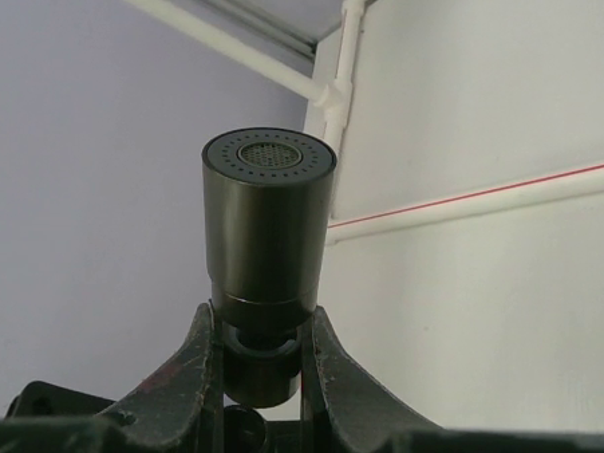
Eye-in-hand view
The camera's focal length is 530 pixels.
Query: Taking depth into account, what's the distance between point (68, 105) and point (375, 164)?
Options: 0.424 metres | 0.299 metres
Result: 0.424 metres
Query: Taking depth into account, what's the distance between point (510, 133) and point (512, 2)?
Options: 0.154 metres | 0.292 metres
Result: 0.154 metres
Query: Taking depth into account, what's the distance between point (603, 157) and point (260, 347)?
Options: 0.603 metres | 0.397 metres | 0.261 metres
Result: 0.397 metres
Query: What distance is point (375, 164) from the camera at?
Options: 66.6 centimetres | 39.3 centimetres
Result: 66.6 centimetres
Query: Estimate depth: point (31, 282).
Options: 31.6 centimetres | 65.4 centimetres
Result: 65.4 centimetres
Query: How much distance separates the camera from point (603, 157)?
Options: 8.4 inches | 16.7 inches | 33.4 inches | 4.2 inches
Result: 16.7 inches
